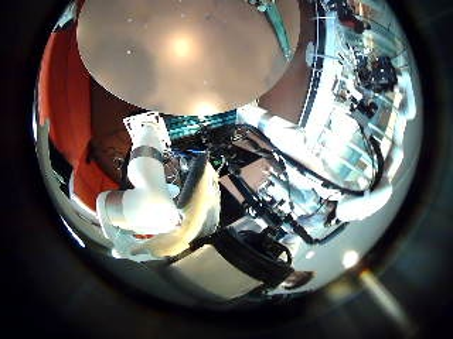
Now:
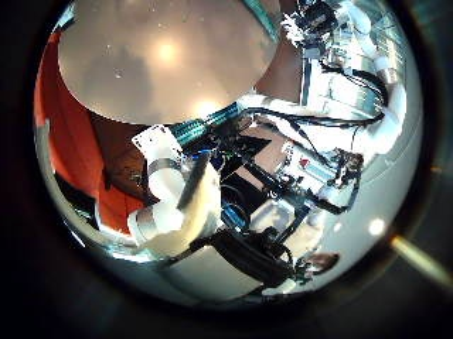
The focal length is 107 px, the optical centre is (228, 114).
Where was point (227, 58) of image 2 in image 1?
[238, 65]
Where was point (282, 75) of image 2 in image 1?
[286, 96]
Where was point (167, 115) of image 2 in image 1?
[166, 104]
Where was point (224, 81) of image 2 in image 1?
[230, 86]
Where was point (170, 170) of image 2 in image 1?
[153, 160]
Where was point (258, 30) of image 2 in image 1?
[274, 45]
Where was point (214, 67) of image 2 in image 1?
[224, 70]
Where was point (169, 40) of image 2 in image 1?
[187, 32]
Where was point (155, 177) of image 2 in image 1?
[135, 163]
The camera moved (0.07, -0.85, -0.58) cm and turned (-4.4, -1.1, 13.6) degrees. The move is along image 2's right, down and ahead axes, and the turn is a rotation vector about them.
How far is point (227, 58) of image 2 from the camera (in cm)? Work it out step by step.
In image 1: (238, 65)
Lens distortion: too large to triangulate
Depth ≈ 32.5 cm
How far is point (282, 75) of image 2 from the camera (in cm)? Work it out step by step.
In image 1: (286, 96)
Lens distortion: too large to triangulate
Depth ≈ 193.2 cm
